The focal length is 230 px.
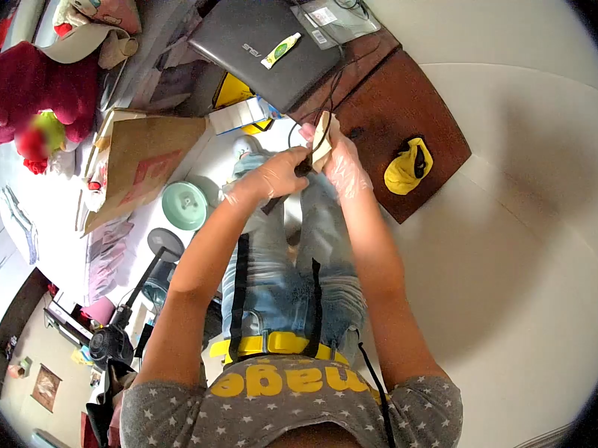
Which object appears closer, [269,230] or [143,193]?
[269,230]

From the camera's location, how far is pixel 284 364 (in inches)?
9.82

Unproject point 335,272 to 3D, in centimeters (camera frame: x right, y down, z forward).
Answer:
(9.3, 12.5, 57.2)

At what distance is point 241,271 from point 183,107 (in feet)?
2.299

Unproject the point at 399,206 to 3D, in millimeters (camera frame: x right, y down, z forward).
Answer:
(335, -55, 708)

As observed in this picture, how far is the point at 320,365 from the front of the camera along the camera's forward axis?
247 mm

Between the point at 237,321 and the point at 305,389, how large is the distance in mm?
273

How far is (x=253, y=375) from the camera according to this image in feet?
0.723

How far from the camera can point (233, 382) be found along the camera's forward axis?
20.4 cm

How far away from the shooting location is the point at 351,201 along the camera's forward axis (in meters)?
0.380

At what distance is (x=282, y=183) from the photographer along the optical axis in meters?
0.353

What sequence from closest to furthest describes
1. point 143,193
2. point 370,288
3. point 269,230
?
point 370,288 < point 269,230 < point 143,193

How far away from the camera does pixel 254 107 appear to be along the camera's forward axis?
94.3 centimetres

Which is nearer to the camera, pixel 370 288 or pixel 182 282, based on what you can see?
pixel 182 282

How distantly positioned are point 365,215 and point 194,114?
0.863 meters

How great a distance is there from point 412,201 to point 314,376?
2.095ft

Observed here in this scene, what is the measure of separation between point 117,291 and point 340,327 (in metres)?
2.358

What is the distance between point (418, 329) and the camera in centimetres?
28.5

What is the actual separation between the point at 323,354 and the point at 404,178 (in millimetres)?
513

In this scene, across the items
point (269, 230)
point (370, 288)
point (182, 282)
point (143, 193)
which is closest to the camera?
point (182, 282)

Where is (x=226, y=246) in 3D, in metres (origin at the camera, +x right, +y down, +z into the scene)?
(-0.109, 0.035, 0.332)

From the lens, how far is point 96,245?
991 mm
